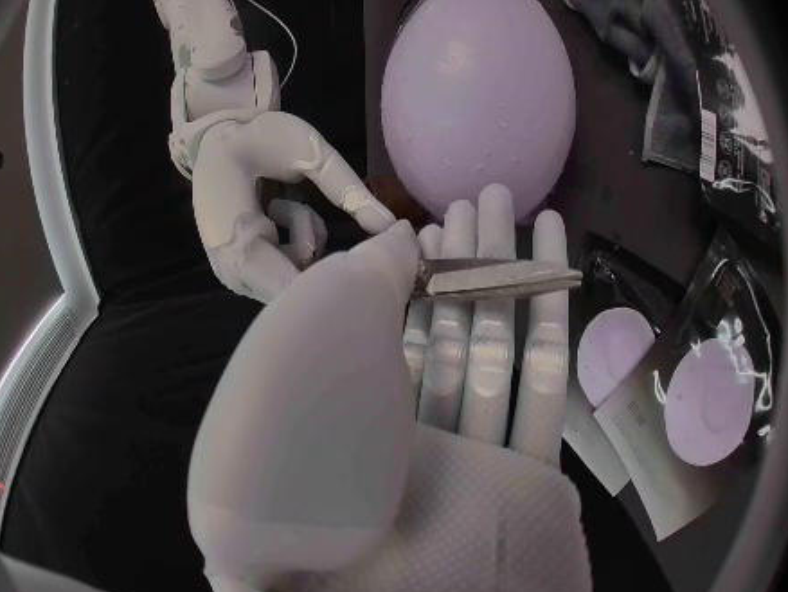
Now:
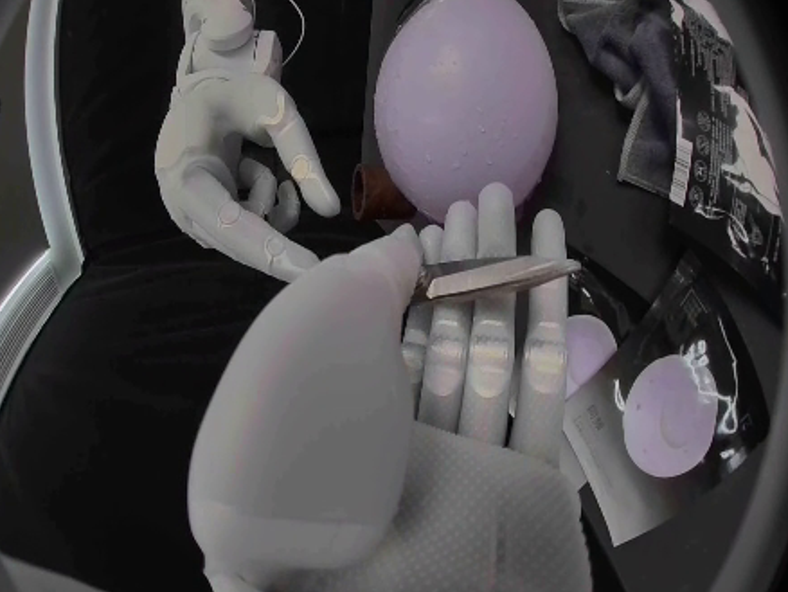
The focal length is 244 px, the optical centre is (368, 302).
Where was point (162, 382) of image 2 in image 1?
[186, 416]
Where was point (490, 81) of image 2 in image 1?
[506, 72]
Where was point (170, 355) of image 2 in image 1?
[192, 388]
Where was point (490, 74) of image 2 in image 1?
[505, 64]
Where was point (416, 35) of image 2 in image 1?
[420, 32]
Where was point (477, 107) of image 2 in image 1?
[496, 101]
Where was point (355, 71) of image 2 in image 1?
[353, 83]
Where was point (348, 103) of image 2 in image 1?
[349, 116]
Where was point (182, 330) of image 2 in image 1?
[203, 362]
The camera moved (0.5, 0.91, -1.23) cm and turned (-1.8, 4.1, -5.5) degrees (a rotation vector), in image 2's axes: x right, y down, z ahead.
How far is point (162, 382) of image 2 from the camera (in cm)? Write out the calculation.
In image 1: (186, 416)
Lens distortion: too large to triangulate
Depth ≈ 55.0 cm
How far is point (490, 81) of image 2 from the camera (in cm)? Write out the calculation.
In image 1: (506, 72)
Lens distortion: too large to triangulate
Depth ≈ 11.2 cm
